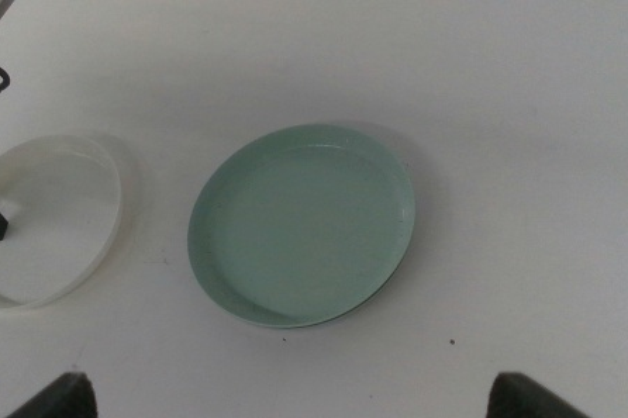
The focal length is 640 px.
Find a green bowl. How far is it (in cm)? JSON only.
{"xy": [303, 223], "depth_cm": 52.5}
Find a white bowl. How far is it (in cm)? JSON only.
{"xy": [38, 224], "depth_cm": 61.6}
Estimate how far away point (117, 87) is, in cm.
67.3
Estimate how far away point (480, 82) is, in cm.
54.7
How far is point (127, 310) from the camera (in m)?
0.543
